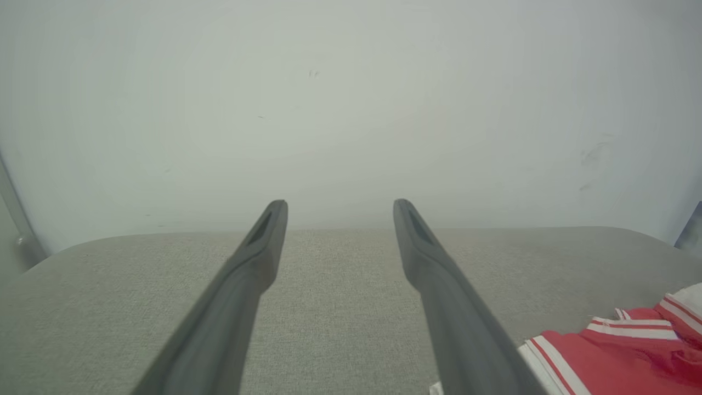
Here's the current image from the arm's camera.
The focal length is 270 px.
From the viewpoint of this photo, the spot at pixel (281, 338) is 24.8cm away.
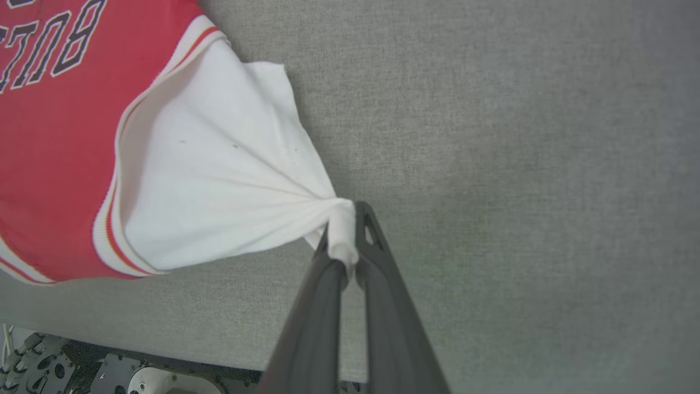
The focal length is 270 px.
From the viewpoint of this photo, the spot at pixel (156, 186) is 15.2cm away.
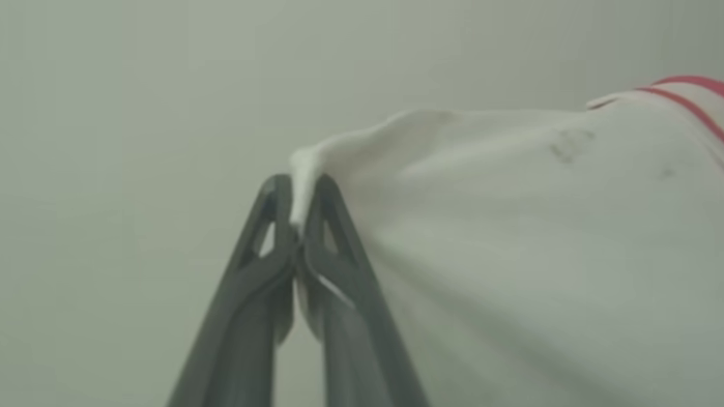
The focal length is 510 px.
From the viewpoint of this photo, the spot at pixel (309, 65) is 49.1cm away.
